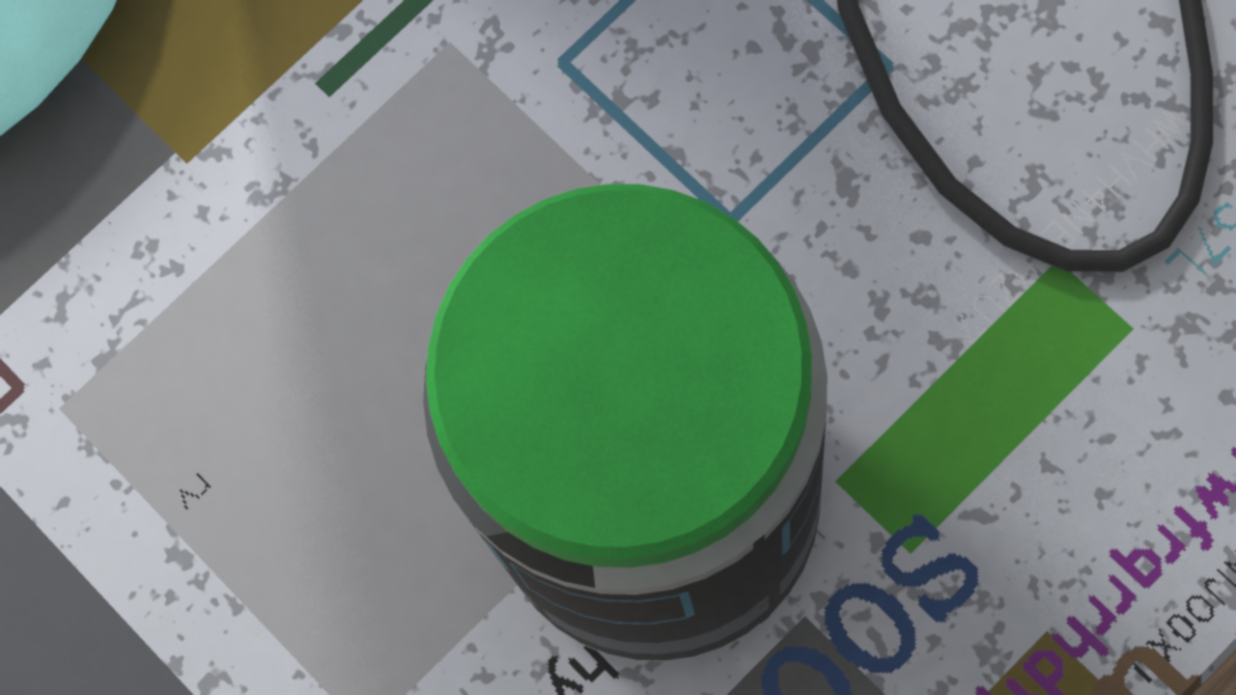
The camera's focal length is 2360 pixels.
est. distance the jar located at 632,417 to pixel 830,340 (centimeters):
16.2
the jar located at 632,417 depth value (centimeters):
46.1
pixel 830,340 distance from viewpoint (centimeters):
61.3
